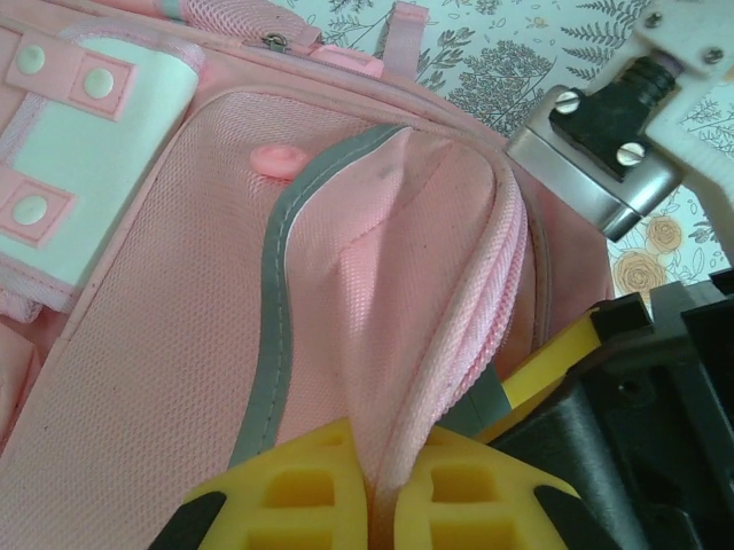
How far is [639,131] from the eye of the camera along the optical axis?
0.348 ft

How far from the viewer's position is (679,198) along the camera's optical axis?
1.077 ft

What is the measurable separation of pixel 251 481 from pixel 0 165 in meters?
0.193

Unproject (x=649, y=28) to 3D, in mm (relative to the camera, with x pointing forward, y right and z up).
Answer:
(113, 72, 64)

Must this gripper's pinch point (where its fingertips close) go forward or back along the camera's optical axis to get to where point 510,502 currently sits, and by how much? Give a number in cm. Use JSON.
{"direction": "back", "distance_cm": 3.4}

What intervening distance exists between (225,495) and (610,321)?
142 mm

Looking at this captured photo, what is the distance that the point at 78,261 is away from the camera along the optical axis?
17.8 centimetres

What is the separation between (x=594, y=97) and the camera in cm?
11.1

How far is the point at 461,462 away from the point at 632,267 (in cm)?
29.3

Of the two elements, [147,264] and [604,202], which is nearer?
[604,202]

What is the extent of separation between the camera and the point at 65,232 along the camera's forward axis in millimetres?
180

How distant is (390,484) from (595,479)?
4.6 cm

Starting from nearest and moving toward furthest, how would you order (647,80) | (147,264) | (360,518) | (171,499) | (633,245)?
(360,518)
(647,80)
(171,499)
(147,264)
(633,245)

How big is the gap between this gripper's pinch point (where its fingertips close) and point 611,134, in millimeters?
90

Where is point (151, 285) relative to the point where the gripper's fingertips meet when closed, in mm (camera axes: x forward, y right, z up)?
(75, -85, 30)

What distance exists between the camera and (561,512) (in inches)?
2.25

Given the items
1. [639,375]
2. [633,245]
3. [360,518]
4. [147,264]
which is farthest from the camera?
[633,245]

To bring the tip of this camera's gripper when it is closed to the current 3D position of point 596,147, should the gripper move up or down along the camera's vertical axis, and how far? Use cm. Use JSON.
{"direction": "up", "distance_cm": 6.6}

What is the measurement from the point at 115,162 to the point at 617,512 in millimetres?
212

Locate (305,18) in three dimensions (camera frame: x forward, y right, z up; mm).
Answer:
(334, -49, 193)

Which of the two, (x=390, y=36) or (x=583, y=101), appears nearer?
(x=583, y=101)

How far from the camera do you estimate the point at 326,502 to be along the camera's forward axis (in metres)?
0.067

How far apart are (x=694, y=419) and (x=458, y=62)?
12.50 inches

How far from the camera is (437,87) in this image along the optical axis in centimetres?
33.2

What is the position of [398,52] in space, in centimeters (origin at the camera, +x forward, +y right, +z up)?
(33.6, 2.1, 16.9)

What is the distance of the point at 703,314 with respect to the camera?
0.298 feet

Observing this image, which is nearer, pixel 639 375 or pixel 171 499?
pixel 639 375
